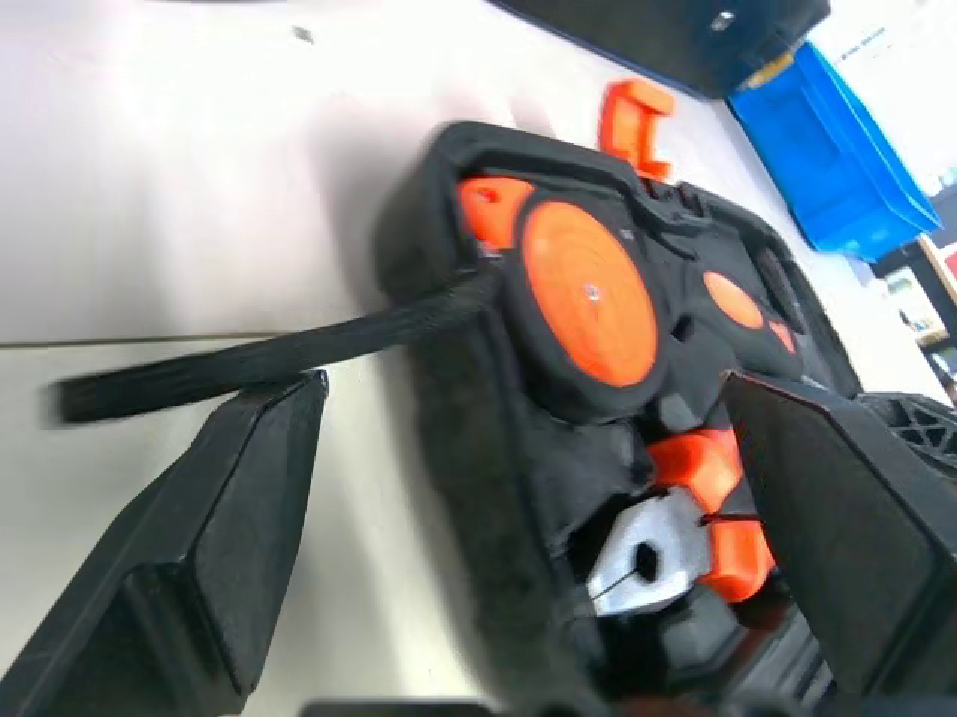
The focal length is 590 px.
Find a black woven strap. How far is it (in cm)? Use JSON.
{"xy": [187, 380], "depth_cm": 7.8}
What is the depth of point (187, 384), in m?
0.078
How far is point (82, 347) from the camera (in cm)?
9.3
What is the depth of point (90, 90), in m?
0.113
